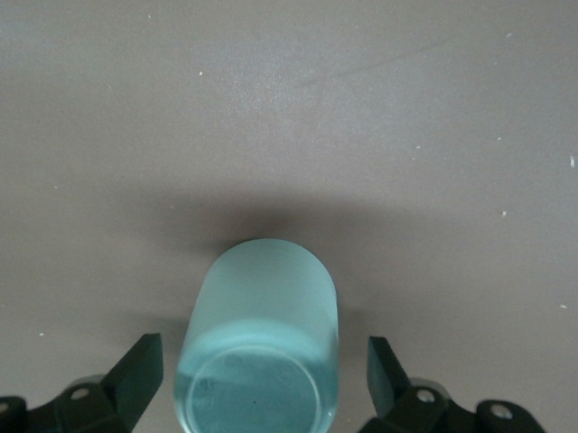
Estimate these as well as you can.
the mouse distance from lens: can't see any mouse
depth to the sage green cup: 110 mm
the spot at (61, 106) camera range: 182 mm
